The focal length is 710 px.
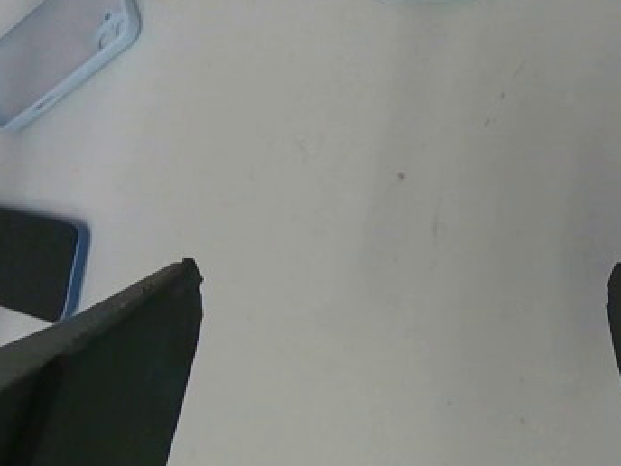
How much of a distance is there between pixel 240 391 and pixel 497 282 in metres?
0.174

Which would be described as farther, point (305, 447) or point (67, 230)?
point (67, 230)

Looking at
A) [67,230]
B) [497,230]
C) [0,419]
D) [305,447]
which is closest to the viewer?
[0,419]

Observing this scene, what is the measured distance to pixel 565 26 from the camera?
0.348m

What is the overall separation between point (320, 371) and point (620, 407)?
166mm

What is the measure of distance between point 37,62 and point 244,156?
213 mm

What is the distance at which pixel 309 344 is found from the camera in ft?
1.368

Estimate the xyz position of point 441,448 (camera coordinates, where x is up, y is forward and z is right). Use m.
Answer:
(-0.113, 0.370, 0.069)

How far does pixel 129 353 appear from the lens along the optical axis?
120mm

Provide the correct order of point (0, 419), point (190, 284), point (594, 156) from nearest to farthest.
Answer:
point (0, 419), point (190, 284), point (594, 156)

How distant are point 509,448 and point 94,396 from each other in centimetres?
28.9

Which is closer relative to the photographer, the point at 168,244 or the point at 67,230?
the point at 168,244

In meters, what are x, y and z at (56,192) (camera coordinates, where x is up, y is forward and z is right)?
(0.030, 0.540, -0.182)

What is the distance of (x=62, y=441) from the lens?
98 millimetres

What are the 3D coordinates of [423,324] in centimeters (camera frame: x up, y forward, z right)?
(-4.9, 38.0, 6.1)

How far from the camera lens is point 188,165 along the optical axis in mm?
476

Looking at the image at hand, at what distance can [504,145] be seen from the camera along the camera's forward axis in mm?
362

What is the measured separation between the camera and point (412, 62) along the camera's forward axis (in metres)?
0.394

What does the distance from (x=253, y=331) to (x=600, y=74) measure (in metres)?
0.248

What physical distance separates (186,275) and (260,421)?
0.301 m

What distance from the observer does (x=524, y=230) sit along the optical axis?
354 mm

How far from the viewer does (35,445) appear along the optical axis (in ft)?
0.302
